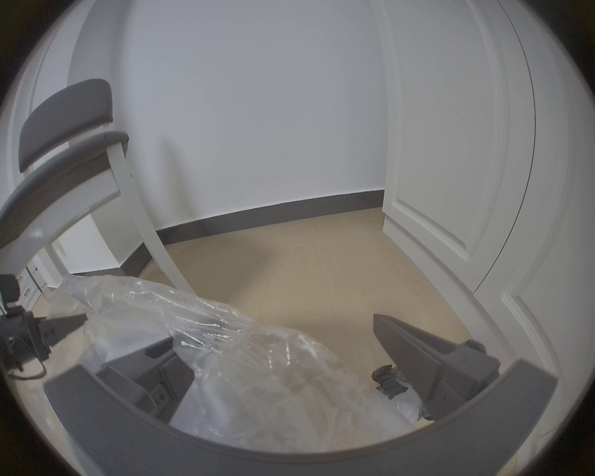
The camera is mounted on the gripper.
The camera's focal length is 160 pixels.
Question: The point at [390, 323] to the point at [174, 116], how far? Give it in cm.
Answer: 83.0

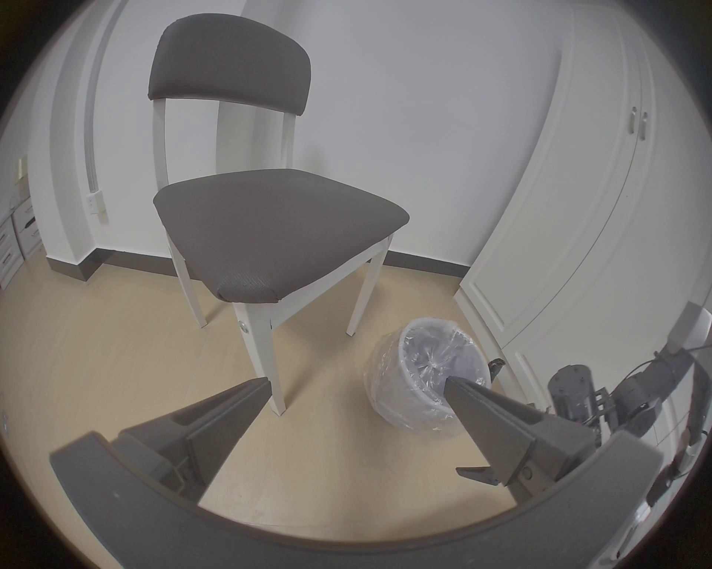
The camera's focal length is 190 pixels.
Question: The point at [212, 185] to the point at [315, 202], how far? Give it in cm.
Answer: 18.9

